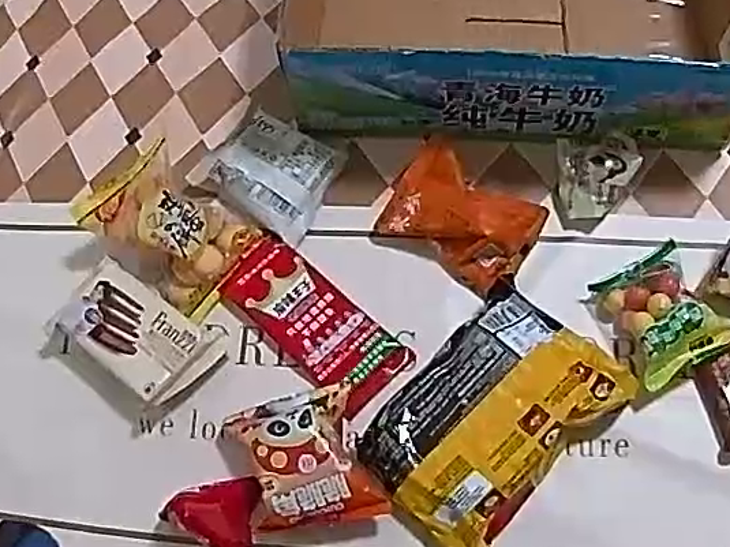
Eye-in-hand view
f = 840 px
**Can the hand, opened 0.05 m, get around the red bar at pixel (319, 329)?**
No

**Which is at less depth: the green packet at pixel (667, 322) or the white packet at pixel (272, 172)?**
Looks like the green packet.

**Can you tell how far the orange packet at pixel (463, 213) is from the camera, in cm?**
The depth is 60.5 cm.

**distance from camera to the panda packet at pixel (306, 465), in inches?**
20.3 in, roughly.

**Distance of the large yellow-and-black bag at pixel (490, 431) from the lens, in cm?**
I'd estimate 52.0 cm.

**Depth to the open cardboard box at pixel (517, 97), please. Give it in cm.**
It's about 59.4 cm away.

